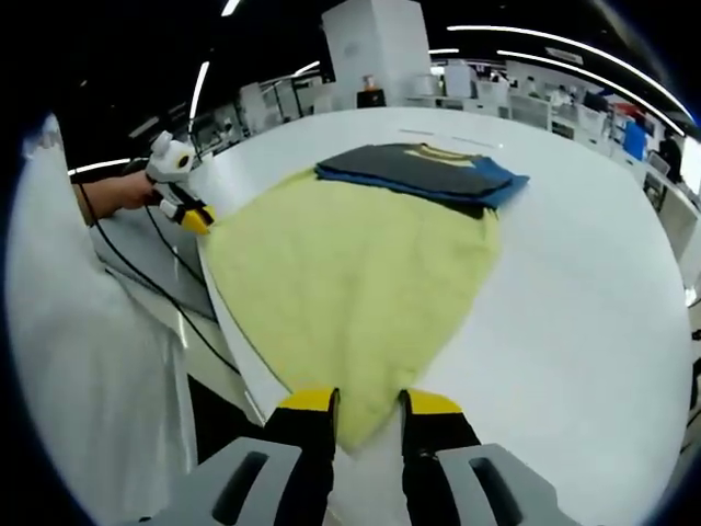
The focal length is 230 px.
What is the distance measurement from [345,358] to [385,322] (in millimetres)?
34

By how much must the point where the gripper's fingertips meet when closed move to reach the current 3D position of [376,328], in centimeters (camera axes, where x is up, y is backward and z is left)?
(2.4, -1.6, 0.2)

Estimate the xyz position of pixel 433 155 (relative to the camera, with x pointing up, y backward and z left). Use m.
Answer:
(0.210, -0.341, -0.122)

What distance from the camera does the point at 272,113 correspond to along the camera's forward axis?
393.6 cm

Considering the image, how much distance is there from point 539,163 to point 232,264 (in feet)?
1.763

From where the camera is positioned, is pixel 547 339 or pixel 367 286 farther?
pixel 367 286

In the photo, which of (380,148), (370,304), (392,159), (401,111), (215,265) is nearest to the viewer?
(370,304)

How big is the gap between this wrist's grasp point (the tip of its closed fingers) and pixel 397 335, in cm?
2.5

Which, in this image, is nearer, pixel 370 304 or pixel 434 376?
pixel 434 376

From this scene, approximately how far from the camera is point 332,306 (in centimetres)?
16.3

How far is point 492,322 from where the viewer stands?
0.427 feet

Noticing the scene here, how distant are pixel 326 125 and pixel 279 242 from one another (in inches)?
34.53

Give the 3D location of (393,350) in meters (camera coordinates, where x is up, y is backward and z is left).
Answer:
(-0.042, -0.131, -0.019)

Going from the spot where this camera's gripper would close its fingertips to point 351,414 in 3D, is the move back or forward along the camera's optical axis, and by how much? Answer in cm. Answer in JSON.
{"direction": "back", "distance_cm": 2.0}

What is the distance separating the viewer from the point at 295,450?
5.5 centimetres

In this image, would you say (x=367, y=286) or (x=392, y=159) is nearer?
(x=367, y=286)

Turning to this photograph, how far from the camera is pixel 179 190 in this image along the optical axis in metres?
0.274

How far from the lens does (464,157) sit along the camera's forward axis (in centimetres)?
32.5

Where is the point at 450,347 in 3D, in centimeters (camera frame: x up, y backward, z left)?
(-4.1, -12.5, -5.3)

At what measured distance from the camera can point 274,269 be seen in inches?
8.12

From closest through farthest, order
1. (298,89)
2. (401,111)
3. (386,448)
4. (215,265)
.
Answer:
(386,448) → (215,265) → (401,111) → (298,89)

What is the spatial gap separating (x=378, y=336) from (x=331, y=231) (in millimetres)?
129

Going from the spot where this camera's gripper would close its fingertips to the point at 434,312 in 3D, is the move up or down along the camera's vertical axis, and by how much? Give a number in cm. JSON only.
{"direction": "up", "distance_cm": 3.3}

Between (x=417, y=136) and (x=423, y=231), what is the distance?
41.1 cm

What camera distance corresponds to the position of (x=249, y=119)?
12.667 feet

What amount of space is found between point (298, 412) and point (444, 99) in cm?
270.6

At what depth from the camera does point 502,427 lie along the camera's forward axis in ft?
0.281
